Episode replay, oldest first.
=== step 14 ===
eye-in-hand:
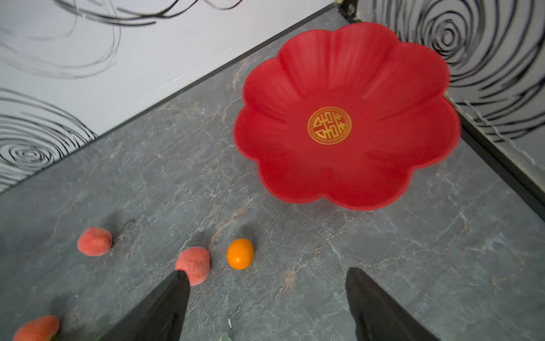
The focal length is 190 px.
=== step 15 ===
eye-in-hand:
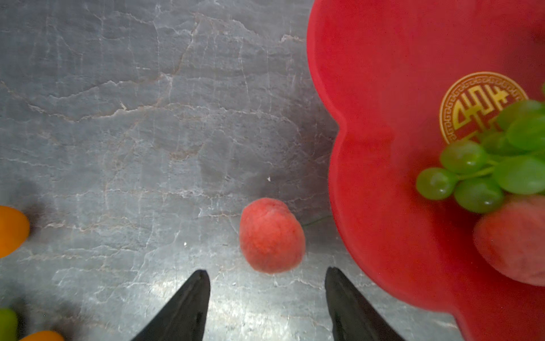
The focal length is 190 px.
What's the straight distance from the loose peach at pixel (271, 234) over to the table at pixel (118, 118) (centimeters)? 14.1 centimetres.
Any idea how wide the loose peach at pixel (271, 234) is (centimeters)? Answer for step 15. 3.4 centimetres.
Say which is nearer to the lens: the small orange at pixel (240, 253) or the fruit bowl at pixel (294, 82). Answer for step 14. The small orange.
